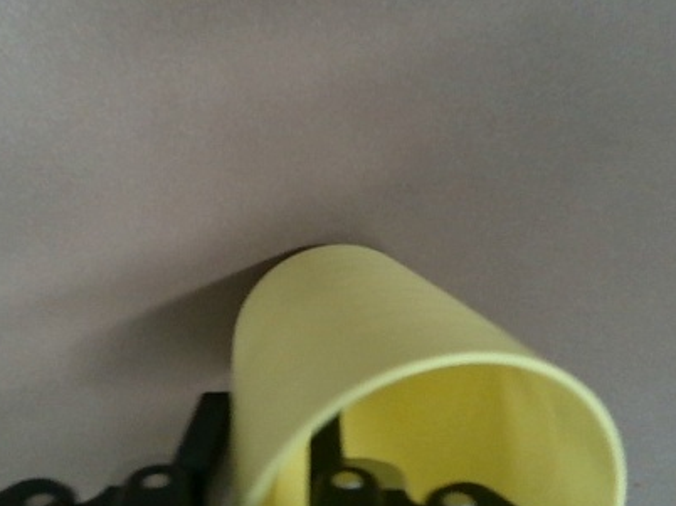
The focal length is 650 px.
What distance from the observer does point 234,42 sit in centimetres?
15.9

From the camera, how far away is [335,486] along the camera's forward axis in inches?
4.70

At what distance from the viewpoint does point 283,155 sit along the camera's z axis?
0.564ft

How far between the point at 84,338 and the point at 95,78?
7.0 centimetres

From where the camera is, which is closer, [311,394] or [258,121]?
[311,394]

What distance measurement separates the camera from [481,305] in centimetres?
20.3

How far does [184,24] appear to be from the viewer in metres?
0.154

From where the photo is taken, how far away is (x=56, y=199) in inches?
6.39

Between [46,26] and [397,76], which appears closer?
[46,26]

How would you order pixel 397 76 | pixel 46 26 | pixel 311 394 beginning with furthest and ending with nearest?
pixel 397 76 > pixel 46 26 > pixel 311 394

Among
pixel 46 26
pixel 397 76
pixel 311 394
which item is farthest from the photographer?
pixel 397 76

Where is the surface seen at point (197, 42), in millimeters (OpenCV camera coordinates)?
(-35, -52, 157)

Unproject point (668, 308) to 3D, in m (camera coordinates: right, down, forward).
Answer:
(0.109, 0.018, 0.220)

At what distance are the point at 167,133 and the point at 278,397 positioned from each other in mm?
78

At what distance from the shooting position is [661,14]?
183 mm

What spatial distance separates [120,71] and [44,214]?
4.2 cm

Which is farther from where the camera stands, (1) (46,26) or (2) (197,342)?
(2) (197,342)

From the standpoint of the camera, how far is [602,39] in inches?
7.14

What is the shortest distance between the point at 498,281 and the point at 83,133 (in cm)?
12.6

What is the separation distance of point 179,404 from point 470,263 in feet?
0.312

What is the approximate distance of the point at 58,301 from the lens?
0.171 meters

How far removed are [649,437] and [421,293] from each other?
0.467 ft

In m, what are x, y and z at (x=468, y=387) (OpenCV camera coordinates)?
(0.034, 0.035, 0.175)
